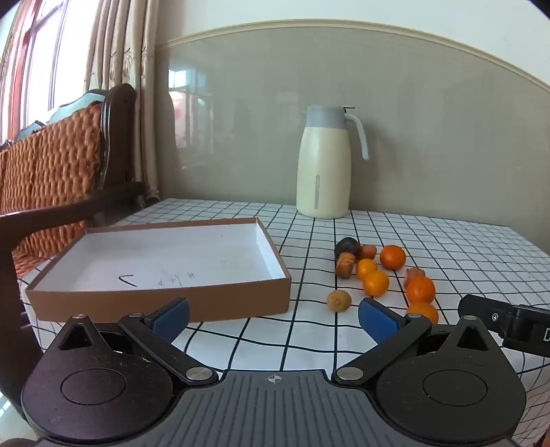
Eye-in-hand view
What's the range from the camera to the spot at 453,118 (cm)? That's 55.9 centimetres.
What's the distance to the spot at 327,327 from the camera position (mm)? 258 millimetres, roughly.
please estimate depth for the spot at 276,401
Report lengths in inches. 2.0 inches.
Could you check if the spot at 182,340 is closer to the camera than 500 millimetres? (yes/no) yes
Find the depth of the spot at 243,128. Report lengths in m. It's about 0.704 metres away.
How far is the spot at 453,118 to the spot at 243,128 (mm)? Roughly 638 millimetres in a straight line.
